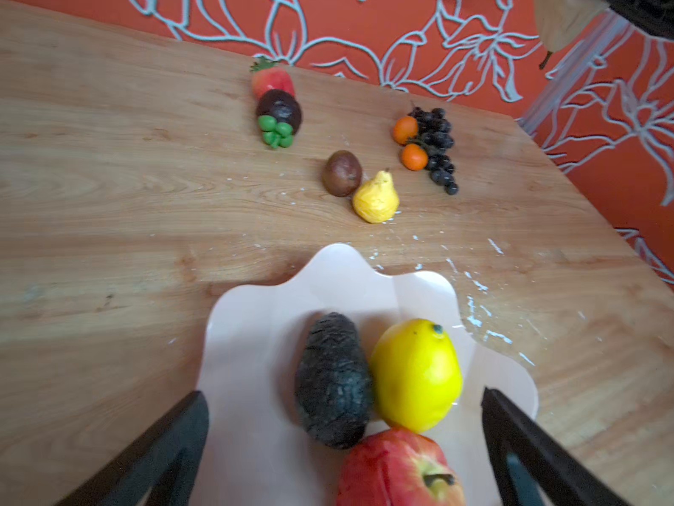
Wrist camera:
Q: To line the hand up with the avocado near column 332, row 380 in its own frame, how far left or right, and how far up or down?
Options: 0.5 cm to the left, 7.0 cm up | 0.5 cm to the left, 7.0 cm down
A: 0.5 cm to the left, 7.0 cm down
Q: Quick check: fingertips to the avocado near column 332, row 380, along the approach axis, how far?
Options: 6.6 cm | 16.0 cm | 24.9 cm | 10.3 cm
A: 6.6 cm
